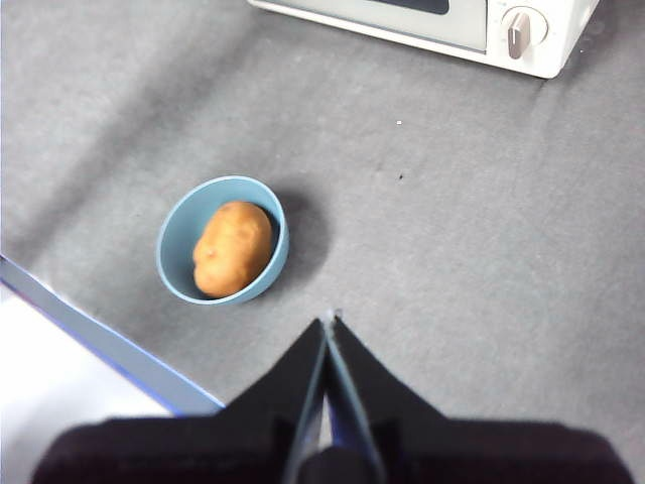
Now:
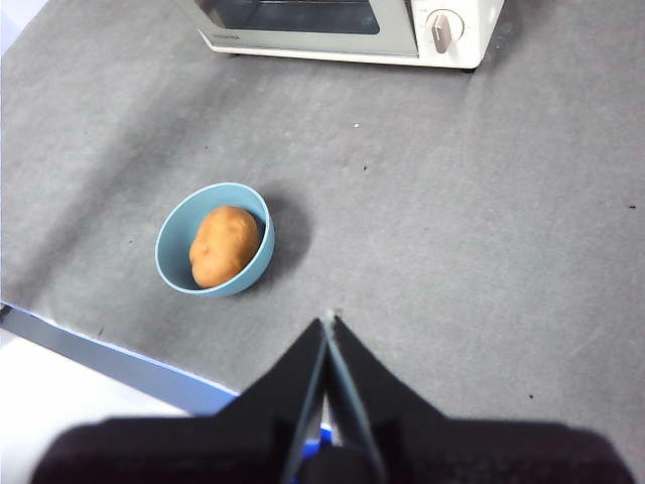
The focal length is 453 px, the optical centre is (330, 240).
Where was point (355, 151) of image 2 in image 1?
[393, 154]
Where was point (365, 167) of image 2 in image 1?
[401, 176]
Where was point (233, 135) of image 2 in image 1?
[260, 110]
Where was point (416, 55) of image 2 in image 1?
[483, 51]
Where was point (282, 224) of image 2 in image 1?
[300, 227]
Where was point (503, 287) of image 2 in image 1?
[535, 353]
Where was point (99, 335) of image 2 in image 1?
[96, 314]
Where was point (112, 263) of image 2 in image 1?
[116, 236]
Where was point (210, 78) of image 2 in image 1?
[243, 34]
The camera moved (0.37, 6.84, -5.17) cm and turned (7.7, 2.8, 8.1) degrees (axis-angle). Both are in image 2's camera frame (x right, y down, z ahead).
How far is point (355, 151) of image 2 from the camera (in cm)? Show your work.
Match in image 1: (393, 154)
Lens distortion: small
With the camera's turn undone = (393, 154) rotated by (-7.7, -2.8, -8.1) degrees = (362, 210)
Parallax in y = 210 - 151 = 59 px
Pixels from centre = 210 - 240 = -30 px
Depth = (focal length · move down - pixels from centre · move ahead) / parallax = (453 · 6.84 - (-30) · (-5.17)) / 59 = (3098.52 - 155.1) / 59 = 2943.42 / 59 = 49.9 cm
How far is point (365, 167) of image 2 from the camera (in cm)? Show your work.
Match in image 1: (401, 176)
Lens distortion: small
With the camera's turn undone = (401, 176) rotated by (-7.7, -2.8, -8.1) degrees = (373, 230)
Parallax in y = 230 - 167 = 63 px
Pixels from centre = 230 - 240 = -10 px
Depth = (focal length · move down - pixels from centre · move ahead) / parallax = (453 · 6.84 - (-10) · (-5.17)) / 63 = (3098.52 - 51.7) / 63 = 3046.82 / 63 = 48.4 cm
